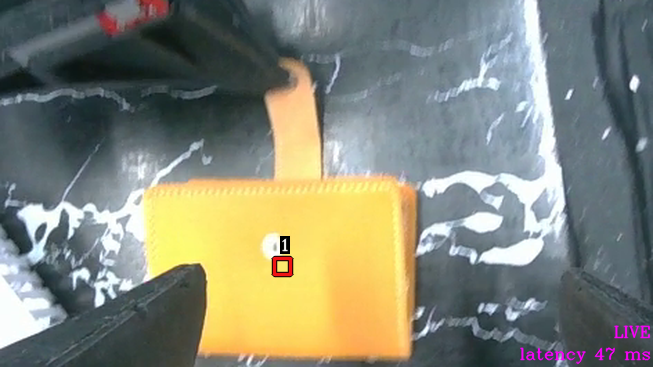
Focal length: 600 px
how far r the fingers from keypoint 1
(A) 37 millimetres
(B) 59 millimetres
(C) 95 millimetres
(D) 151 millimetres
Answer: C
